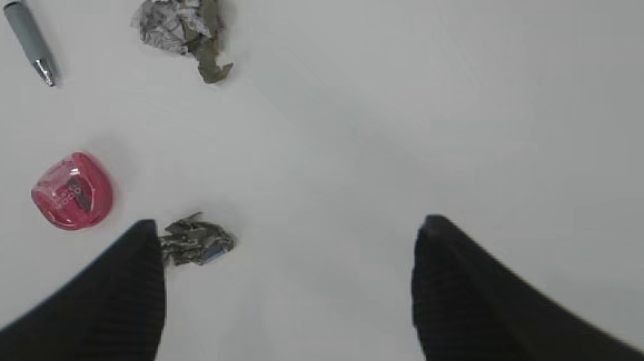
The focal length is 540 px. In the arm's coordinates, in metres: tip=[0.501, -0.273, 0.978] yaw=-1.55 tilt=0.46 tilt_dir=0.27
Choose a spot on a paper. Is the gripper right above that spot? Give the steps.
Paper: pixel (182, 23)
Where the gripper would land: (320, 168)
Gap right in the image ≈ -0.078 m
Gap up in the image ≈ 0.085 m
Image right, in the arm's axes = (cos(yaw), sin(yaw)) = (cos(-1.55), sin(-1.55)) = (0.021, -1.000)
Image up, in the arm's axes = (-sin(yaw), cos(yaw)) = (1.000, 0.021)
Move = gap right × image right + gap up × image up = -0.078 × (0.021, -1.000) + 0.085 × (1.000, 0.021) = (0.083, 0.080) m
Target = tip + move = (0.501, -0.273) + (0.083, 0.080) = (0.584, -0.193) m
Length of the move = √(0.083² + 0.080²) = 0.115 m
Lined up (within 0.02 m)? 0.115 ≥ 0.02, so no
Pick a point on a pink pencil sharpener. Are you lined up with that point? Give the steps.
Pink pencil sharpener: pixel (71, 194)
Where the gripper would land: (320, 168)
Gap right in the image ≈ -0.138 m
Gap up in the image ≈ -0.013 m
Image right, in the arm's axes = (cos(yaw), sin(yaw)) = (cos(-1.55), sin(-1.55)) = (0.021, -1.000)
Image up, in the arm's axes = (-sin(yaw), cos(yaw)) = (1.000, 0.021)
Move = gap right × image right + gap up × image up = -0.138 × (0.021, -1.000) + (-0.013) × (1.000, 0.021) = (-0.016, 0.138) m
Target = tip + move = (0.501, -0.273) + (-0.016, 0.138) = (0.485, -0.135) m
Length of the move = √((-0.016)² + 0.138²) = 0.139 m
Lined up (within 0.02 m)? 0.139 ≥ 0.02, so no
